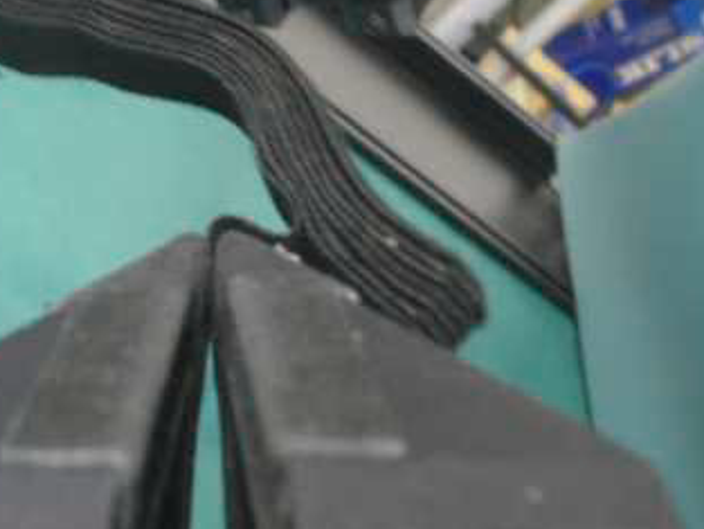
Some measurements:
The distance from the camera to the spot at [610, 43] comes out to 2.912 metres.
The Euclidean distance from the spot at [383, 79] to the spot at [444, 57] measures 0.059 metres.
Measured point to point, the spot at [646, 50] and the spot at [610, 43] are 0.069 metres apart.
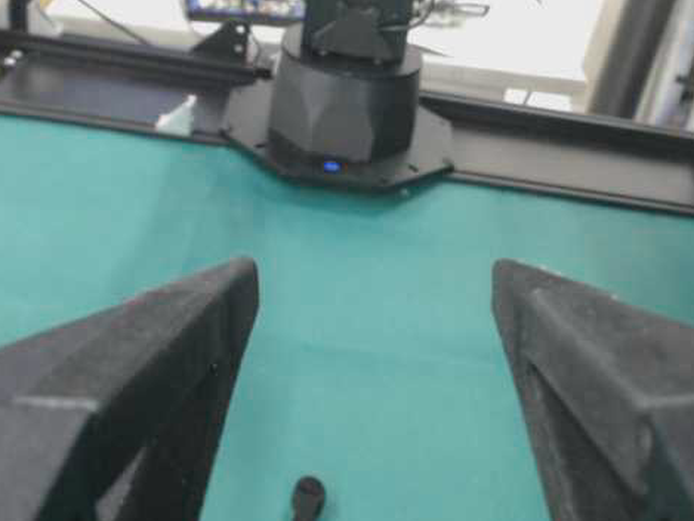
The distance from the camera to the spot at [598, 219] comes out to 0.851 metres.
The Euclidean distance from the spot at [440, 321] to the spot at [59, 107] measures 0.412 metres.
Measured point to point, the spot at [598, 219] and the spot at [653, 28] are 2.307 metres apart.
